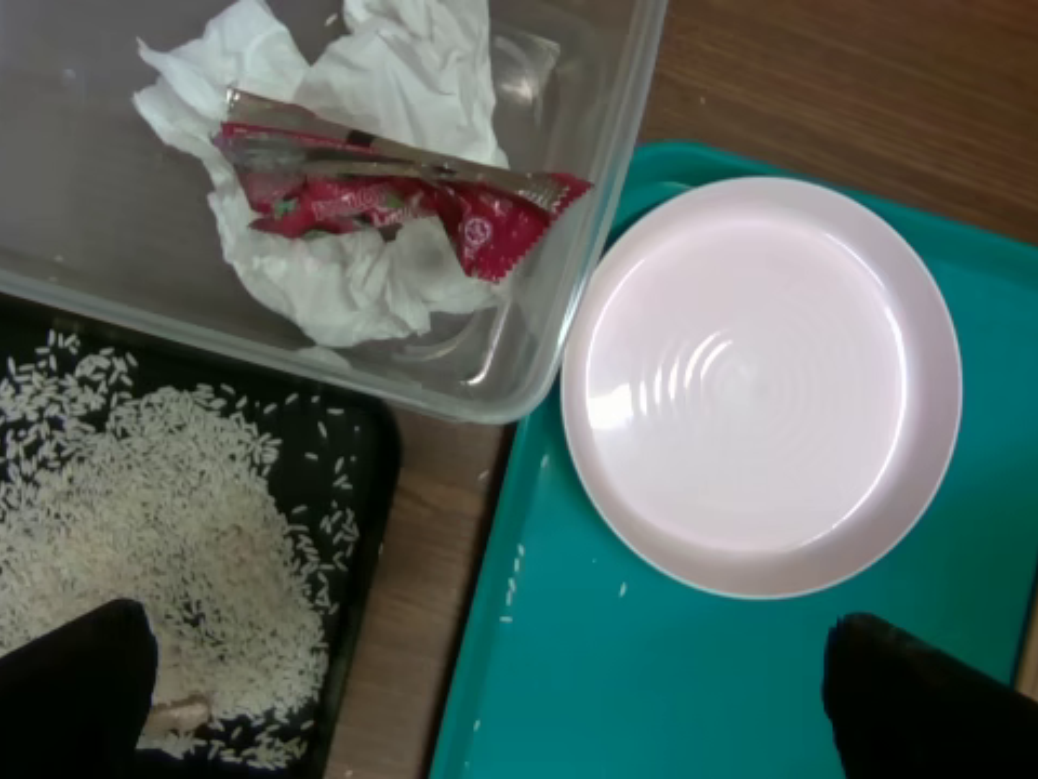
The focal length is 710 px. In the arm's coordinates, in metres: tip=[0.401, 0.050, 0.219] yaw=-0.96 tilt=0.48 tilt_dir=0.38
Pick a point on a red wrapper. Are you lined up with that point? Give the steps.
Red wrapper: pixel (334, 180)
Where the gripper would land: (431, 472)
Gap right in the picture: about -0.039 m
Gap up in the picture: about 0.112 m
Picture right, in the arm's axes = (cos(yaw), sin(yaw)) = (cos(-0.96), sin(-0.96)) = (0.574, -0.819)
Picture up, in the arm's axes = (-sin(yaw), cos(yaw)) = (0.819, 0.574)
Move = gap right * picture right + gap up * picture up = -0.039 * (0.574, -0.819) + 0.112 * (0.819, 0.574) = (0.069, 0.096) m
Target = tip + move = (0.401, 0.050) + (0.069, 0.096) = (0.470, 0.146) m
Length of the move = sqrt(0.069^2 + 0.096^2) = 0.118 m
Lined up (within 0.02 m)? 0.118 >= 0.02, so no
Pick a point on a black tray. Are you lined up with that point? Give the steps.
Black tray: pixel (3, 323)
Where the gripper would land: (431, 472)
Gap right in the picture: about -0.182 m
Gap up in the picture: about 0.064 m
Picture right, in the arm's axes = (cos(yaw), sin(yaw)) = (cos(-0.96), sin(-0.96)) = (0.574, -0.819)
Picture up, in the arm's axes = (-sin(yaw), cos(yaw)) = (0.819, 0.574)
Move = gap right * picture right + gap up * picture up = -0.182 * (0.574, -0.819) + 0.064 * (0.819, 0.574) = (-0.052, 0.186) m
Target = tip + move = (0.401, 0.050) + (-0.052, 0.186) = (0.349, 0.236) m
Length of the move = sqrt((-0.052)^2 + 0.186^2) = 0.193 m
Lined up (within 0.02 m)? 0.193 >= 0.02, so no
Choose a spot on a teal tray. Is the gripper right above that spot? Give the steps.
Teal tray: pixel (647, 682)
Where the gripper would land: (431, 472)
Gap right in the picture: about 0.100 m
Gap up in the picture: about -0.098 m
Picture right, in the arm's axes = (cos(yaw), sin(yaw)) = (cos(-0.96), sin(-0.96)) = (0.574, -0.819)
Picture up, in the arm's axes = (-sin(yaw), cos(yaw)) = (0.819, 0.574)
Move = gap right * picture right + gap up * picture up = 0.100 * (0.574, -0.819) + (-0.098) * (0.819, 0.574) = (-0.023, -0.138) m
Target = tip + move = (0.401, 0.050) + (-0.023, -0.138) = (0.378, -0.088) m
Length of the move = sqrt((-0.023)^2 + (-0.138)^2) = 0.140 m
Lined up (within 0.02 m)? 0.140 >= 0.02, so no
